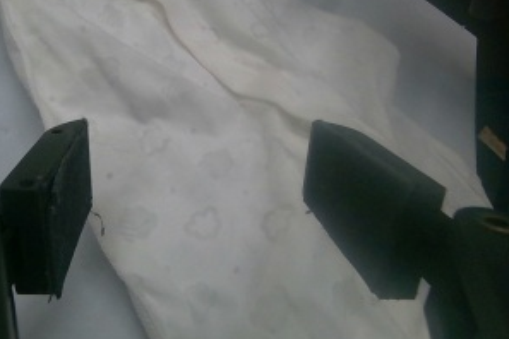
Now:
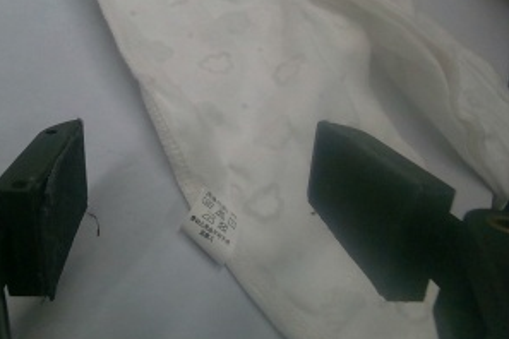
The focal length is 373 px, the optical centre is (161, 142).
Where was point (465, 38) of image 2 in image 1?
[432, 124]
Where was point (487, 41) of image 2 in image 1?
[451, 124]
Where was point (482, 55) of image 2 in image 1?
[449, 141]
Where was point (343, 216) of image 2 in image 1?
on the gripper
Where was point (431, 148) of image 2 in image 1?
hidden
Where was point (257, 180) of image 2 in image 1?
out of view
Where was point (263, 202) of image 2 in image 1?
out of view
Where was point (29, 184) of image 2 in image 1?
on the gripper
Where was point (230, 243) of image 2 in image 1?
out of view
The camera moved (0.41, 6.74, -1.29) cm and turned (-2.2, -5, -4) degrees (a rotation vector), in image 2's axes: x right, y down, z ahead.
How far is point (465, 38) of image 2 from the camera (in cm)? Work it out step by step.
In image 1: (432, 124)
Lens distortion: small
Without the rotation = (432, 124) rotated by (2.2, 5, 4) degrees = (487, 129)
Disparity in y = 129 - 38 = 91 px
Pixels from centre = 129 - 142 = -13 px
Depth = (focal length · move down - pixels from centre · move ahead) / disparity = (373 · 6.74 - (-13) · (-1.29)) / 91 = (2514.02 - 16.77) / 91 = 2497.25 / 91 = 27.4 cm
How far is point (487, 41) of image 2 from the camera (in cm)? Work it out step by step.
In image 1: (451, 124)
Lens distortion: small
Without the rotation = (451, 124) rotated by (2.2, 5, 4) degrees = (509, 131)
Disparity in y = 131 - 41 = 90 px
Pixels from centre = 131 - 142 = -11 px
Depth = (focal length · move down - pixels from centre · move ahead) / disparity = (373 · 6.74 - (-11) · (-1.29)) / 90 = (2514.02 - 14.19) / 90 = 2499.83 / 90 = 27.8 cm
